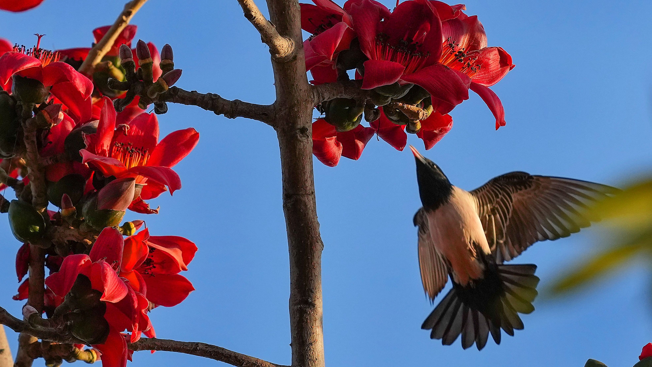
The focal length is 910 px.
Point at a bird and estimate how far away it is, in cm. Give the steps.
Location: (490, 243)
Opposite edges: (422, 328), (549, 177)
Size in the image = sqrt((549 - 422)^2 + (328 - 177)^2) = 197 px
Physical size: about 18.5 cm
Distance = focal length * physical size / size in the image = 910 * 18.5 / 197 = 85.5 cm
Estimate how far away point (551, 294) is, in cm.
33.4
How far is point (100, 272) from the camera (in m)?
0.47
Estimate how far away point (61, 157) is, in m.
0.51
